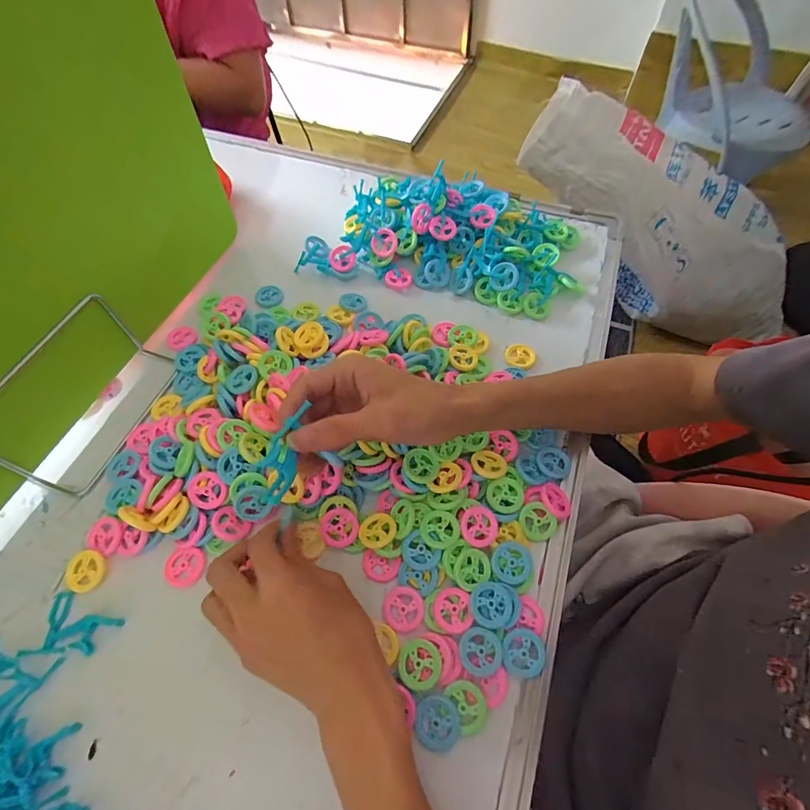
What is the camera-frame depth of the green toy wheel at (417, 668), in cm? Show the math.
Opposite edges: (419, 637), (419, 693)
True size across the line of sight ≈ 3.7 cm
Size in the image = 693 - 637 = 56 px
Focal length ≈ 430 px
Distance = focal length * true size / size in the image = 430 * 3.7 / 56 = 28.4 cm
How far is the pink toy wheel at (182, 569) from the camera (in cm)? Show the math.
Opposite edges: (185, 545), (185, 588)
True size across the line of sight ≈ 3.3 cm
Size in the image = 588 - 545 = 43 px
Distance = focal length * true size / size in the image = 430 * 3.3 / 43 = 33.0 cm
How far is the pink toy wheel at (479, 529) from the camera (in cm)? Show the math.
Opposite edges: (479, 505), (479, 548)
True size across the line of sight ≈ 3.3 cm
Size in the image = 548 - 505 = 43 px
Distance = focal length * true size / size in the image = 430 * 3.3 / 43 = 33.0 cm
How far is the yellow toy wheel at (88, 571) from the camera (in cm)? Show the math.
Opposite edges: (85, 549), (85, 593)
True size across the line of sight ≈ 3.3 cm
Size in the image = 593 - 549 = 44 px
Distance = focal length * true size / size in the image = 430 * 3.3 / 44 = 32.2 cm
